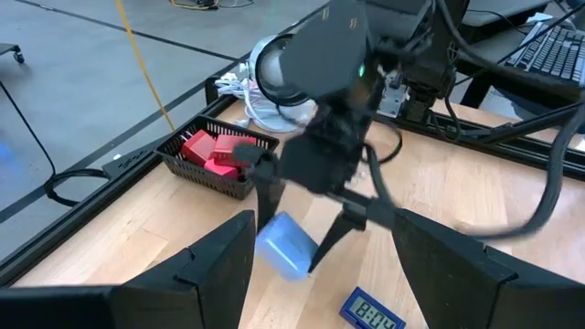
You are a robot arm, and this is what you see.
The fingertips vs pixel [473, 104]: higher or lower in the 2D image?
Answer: Lower
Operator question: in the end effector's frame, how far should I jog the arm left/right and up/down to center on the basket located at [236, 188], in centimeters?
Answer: Left 9.3 centimeters; down 11.3 centimeters
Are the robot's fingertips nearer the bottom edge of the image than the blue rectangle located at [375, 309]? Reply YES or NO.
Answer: NO
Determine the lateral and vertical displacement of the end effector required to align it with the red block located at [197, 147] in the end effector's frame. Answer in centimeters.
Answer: Left 16.1 centimeters; down 7.0 centimeters
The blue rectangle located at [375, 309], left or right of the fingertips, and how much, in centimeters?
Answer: Right 7.8 centimeters
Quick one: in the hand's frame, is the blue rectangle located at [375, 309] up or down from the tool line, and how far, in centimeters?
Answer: Down 20.3 centimeters
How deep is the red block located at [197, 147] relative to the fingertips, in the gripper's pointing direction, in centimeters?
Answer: 34.1 centimeters
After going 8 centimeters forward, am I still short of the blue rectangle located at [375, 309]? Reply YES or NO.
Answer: YES
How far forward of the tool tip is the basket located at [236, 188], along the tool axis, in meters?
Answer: 0.283 meters
